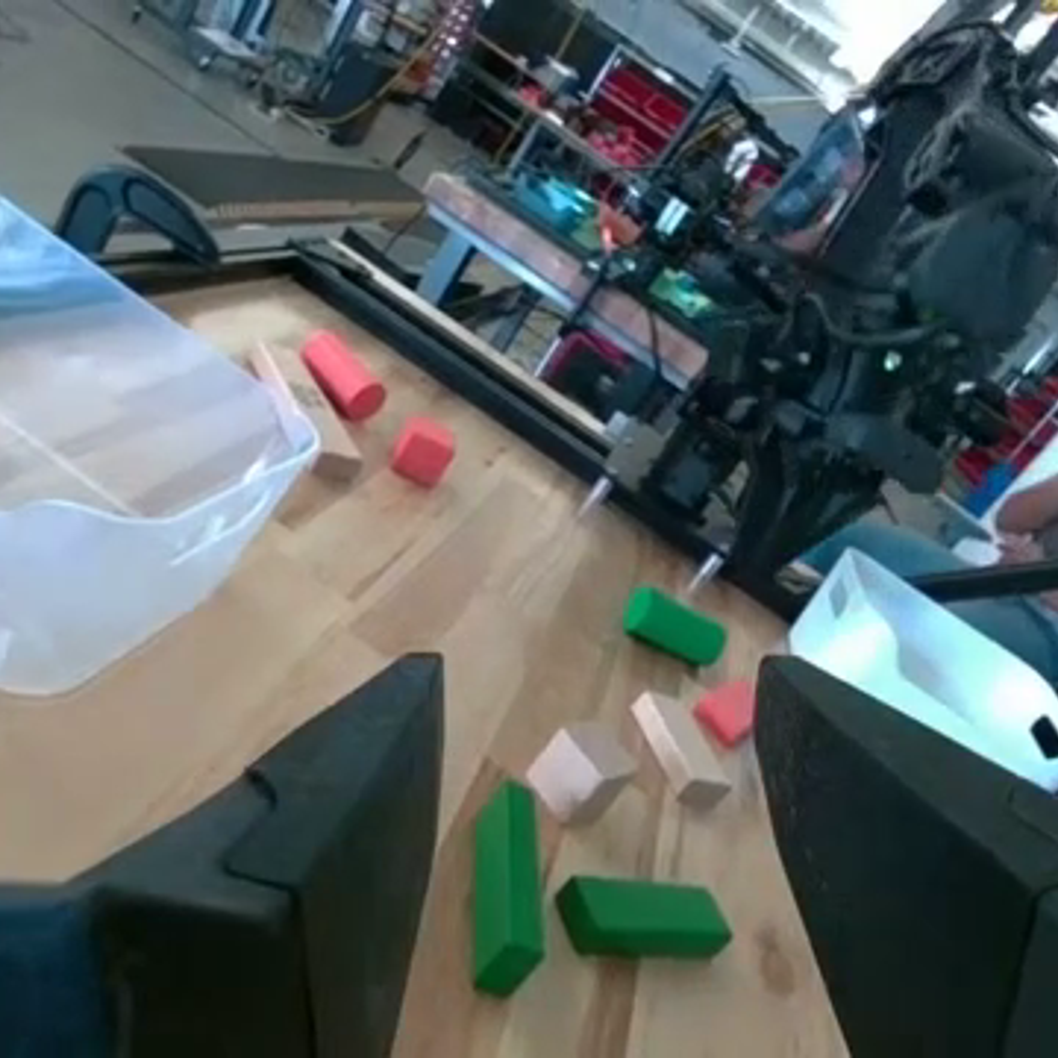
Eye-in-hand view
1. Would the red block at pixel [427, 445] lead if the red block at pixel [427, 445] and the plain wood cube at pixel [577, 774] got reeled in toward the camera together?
no
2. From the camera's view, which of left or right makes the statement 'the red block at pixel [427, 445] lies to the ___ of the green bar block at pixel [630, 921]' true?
left
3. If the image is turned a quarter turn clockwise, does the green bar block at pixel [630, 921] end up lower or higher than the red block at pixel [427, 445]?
lower
